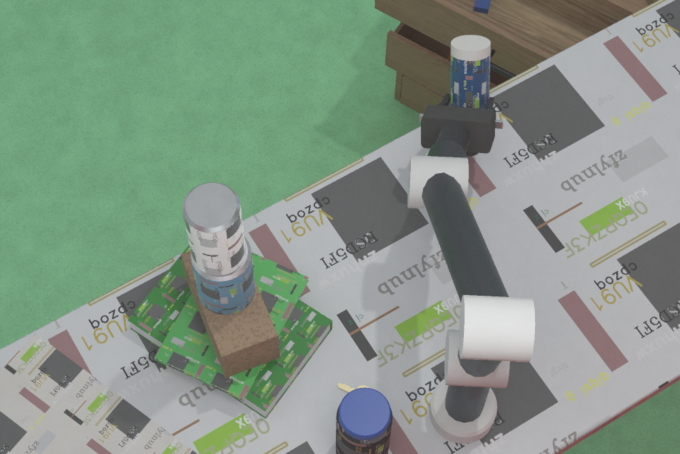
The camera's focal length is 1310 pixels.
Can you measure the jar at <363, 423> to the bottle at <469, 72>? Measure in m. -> 0.5 meters
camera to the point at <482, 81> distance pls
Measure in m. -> 1.8 meters
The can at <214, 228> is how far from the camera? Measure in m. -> 1.5 meters
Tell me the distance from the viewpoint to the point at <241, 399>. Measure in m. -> 1.7 meters
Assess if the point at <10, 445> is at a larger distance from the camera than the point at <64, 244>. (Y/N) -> N
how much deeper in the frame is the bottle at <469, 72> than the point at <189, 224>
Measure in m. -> 0.3 meters
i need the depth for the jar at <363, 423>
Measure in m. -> 1.6 meters
